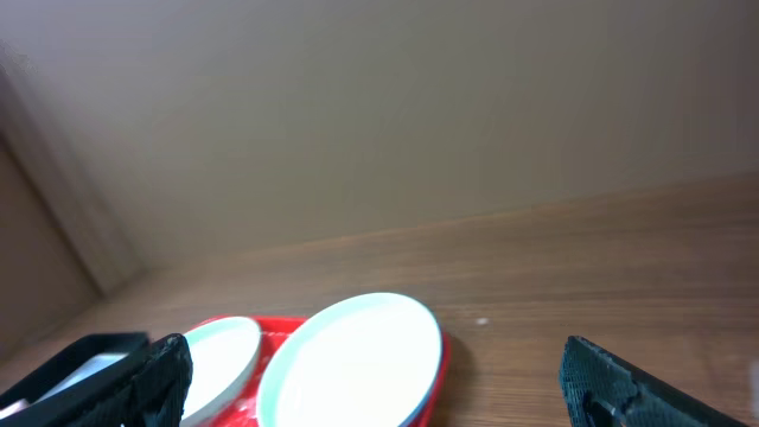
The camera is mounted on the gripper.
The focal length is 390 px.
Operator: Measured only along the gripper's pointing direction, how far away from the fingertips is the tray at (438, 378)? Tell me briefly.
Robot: 15.8 centimeters along the approach axis.
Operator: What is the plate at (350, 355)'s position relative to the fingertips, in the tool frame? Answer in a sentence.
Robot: The move is 2.8 centimeters left, 23.0 centimeters down and 23.0 centimeters forward.
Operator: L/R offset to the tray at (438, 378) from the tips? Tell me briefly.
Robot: Around 5.0 centimeters right.
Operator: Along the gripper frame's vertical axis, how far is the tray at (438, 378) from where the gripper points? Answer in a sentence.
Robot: The tray at (438, 378) is 18.4 centimeters down.
